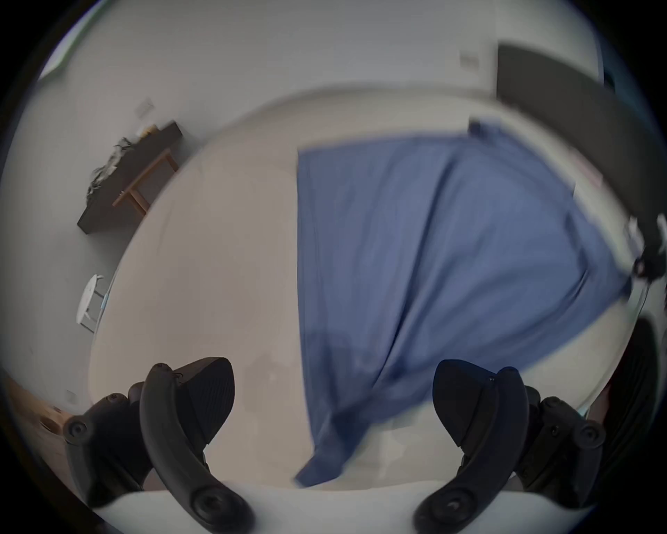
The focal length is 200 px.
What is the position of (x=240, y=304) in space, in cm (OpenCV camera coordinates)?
(-11.2, 4.3, 21.7)

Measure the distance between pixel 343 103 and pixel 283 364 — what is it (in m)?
0.921

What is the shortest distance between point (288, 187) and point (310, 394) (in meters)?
0.314

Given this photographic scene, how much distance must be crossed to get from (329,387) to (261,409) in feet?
0.236

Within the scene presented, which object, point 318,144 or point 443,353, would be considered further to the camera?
point 318,144

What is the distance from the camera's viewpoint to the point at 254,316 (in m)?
0.205

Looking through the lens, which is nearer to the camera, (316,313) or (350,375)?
(350,375)

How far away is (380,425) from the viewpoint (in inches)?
5.05

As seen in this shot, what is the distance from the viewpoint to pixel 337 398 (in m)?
0.146

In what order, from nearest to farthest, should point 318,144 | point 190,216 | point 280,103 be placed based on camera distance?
point 190,216, point 318,144, point 280,103

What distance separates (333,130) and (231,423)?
62.5cm

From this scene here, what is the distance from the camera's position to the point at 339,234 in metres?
0.243

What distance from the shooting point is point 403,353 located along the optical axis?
15.7 centimetres

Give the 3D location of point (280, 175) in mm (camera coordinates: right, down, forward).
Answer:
(-107, -183, 357)

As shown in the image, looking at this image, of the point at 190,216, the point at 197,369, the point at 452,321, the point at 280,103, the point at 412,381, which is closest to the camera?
the point at 197,369

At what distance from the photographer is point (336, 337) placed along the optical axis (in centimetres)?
17.6

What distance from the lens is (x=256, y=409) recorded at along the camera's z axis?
0.489 feet

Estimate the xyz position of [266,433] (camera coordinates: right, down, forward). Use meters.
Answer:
(-0.063, 0.154, 0.135)

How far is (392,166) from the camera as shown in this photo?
0.309 metres

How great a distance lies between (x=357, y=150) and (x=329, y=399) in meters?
0.419

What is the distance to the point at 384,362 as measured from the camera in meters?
0.156

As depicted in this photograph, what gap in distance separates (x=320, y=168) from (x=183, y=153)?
1431 mm

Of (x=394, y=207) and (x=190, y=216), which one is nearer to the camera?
(x=394, y=207)
